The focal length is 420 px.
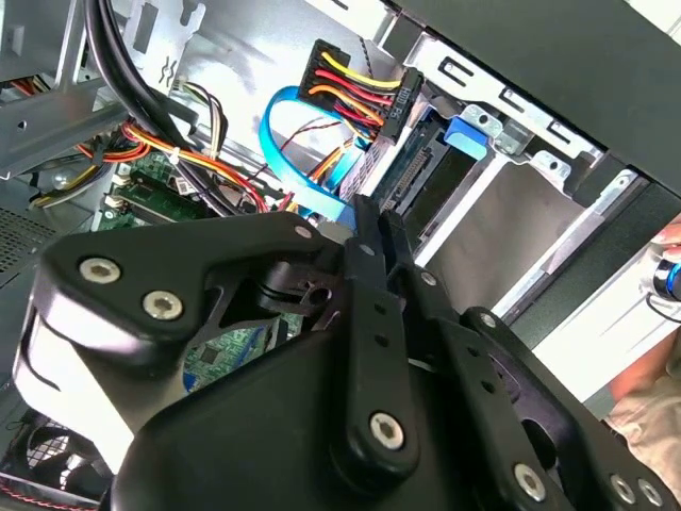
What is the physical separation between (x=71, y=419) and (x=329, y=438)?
1.89 inches

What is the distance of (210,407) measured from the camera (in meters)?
0.064

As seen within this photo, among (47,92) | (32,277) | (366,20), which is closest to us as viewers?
(366,20)

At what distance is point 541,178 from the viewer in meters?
0.239

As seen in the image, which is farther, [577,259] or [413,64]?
[577,259]

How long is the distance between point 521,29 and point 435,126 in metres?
0.046

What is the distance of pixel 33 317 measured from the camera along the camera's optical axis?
7.5cm

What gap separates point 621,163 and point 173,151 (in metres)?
0.209

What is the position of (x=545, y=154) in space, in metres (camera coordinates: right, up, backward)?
(0.081, 0.039, -0.165)

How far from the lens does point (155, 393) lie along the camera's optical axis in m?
0.070

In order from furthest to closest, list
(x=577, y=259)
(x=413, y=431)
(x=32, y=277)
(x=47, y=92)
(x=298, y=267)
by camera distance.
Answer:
(x=32, y=277)
(x=47, y=92)
(x=577, y=259)
(x=298, y=267)
(x=413, y=431)

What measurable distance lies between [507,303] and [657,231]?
2.52 inches

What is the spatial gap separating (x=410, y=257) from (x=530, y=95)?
2.74 inches

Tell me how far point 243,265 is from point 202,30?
0.258 meters

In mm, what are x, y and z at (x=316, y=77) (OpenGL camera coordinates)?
(-8, 65, -154)

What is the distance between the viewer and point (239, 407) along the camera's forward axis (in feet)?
0.218

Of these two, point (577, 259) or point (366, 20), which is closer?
point (366, 20)

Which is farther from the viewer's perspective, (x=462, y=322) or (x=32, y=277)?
(x=32, y=277)

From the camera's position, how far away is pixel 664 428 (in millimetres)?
517

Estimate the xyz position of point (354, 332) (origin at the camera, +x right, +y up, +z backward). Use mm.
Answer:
(3, -16, -83)

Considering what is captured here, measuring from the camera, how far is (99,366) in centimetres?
6.9

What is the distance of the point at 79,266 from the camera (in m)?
0.071

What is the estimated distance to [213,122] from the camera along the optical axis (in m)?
0.260
